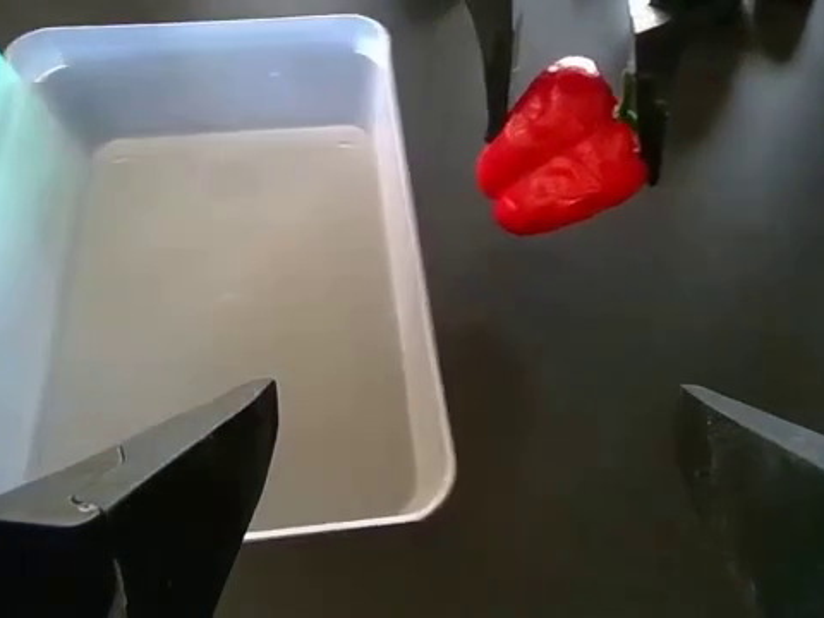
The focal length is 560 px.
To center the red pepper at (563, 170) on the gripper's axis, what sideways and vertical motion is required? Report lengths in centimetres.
The alignment correction needed for the red pepper at (563, 170) in the gripper's own frame is 5.3 centimetres right and 3.3 centimetres up.

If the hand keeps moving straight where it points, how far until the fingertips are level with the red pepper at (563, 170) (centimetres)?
14.1 centimetres more.

